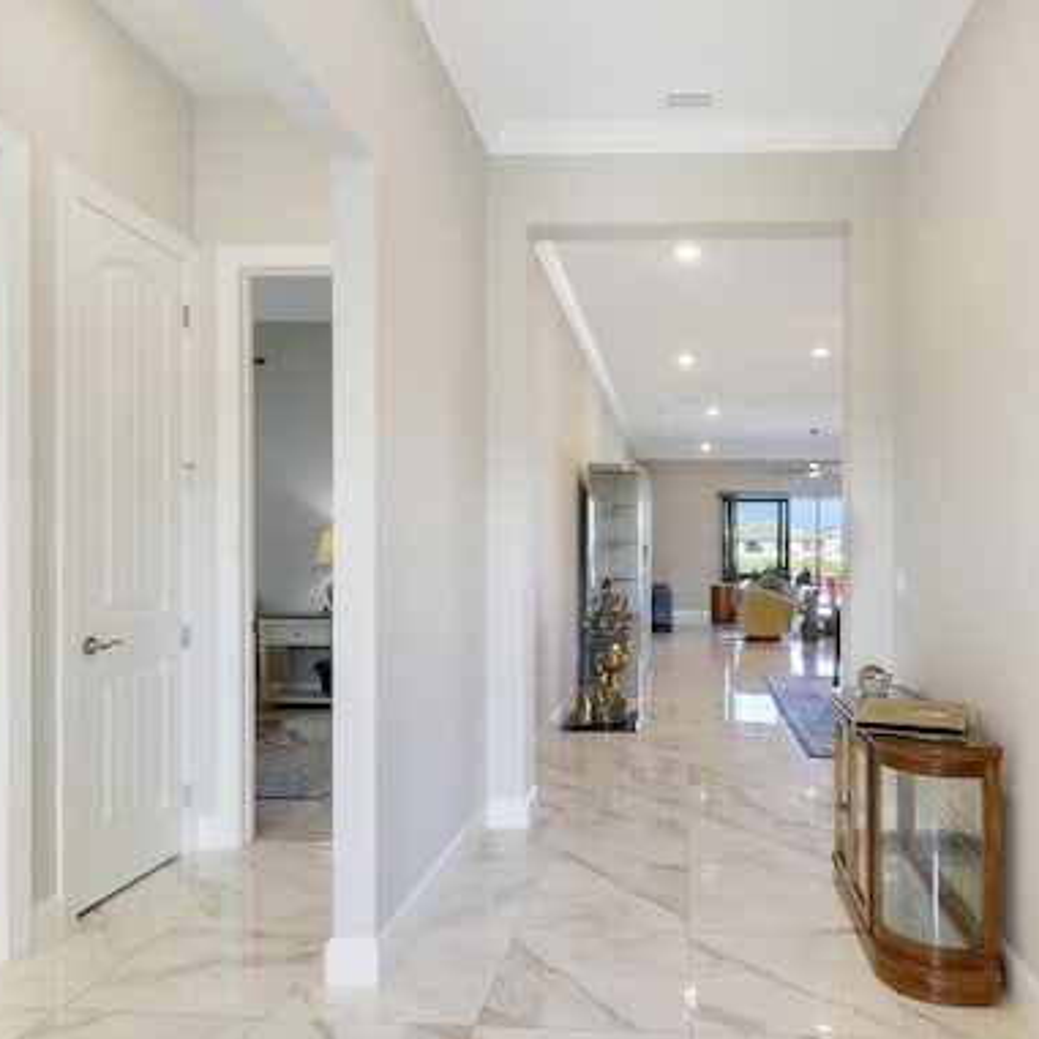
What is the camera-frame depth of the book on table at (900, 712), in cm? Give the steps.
Opposite edges: (845, 704), (969, 718)
Real size across the line of sight ≈ 36.5 cm
Size in the image = √((969 − 845)² + (718 − 704)²) = 125 px
Focal length ≈ 810 px
Depth = focal length × real size ÷ size in the image = 810 × 36.5 ÷ 125 = 236.5 cm
